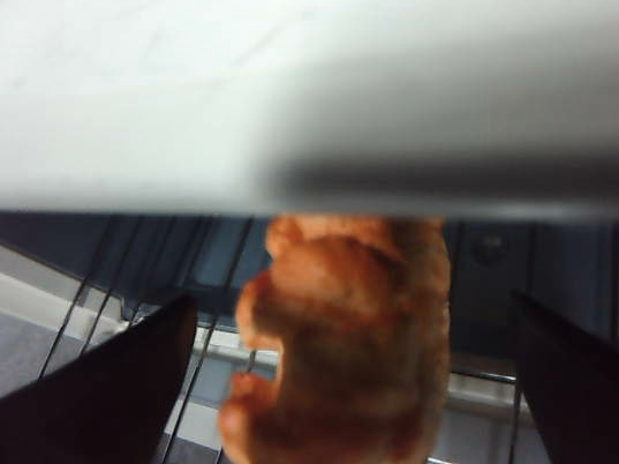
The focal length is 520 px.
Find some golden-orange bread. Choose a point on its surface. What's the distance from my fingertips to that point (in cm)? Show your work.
Where the fingertips would meet: pixel (354, 310), depth ≈ 12.3 cm
Golden-orange bread: pixel (349, 301), depth ≈ 9.5 cm
Ahead = object depth − fingertip depth = 9.5 − 12.3 = -2.8 cm
Right of the fingertips ≈ -0.1 cm
Down from the fingertips ≈ -0.8 cm
Straight-line distance = √(ahead² + right² + down²) = √((-2.8)² + (-0.1)² + (-0.8)²) = 2.9 cm
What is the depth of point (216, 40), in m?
0.059
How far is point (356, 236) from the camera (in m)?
0.099
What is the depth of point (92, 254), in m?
0.264
